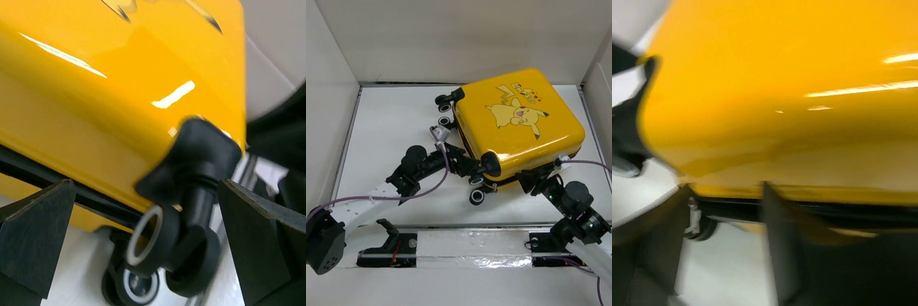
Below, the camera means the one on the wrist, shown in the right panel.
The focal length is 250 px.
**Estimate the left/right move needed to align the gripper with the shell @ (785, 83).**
Around 28 millimeters to the right.

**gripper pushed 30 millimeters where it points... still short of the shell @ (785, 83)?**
no

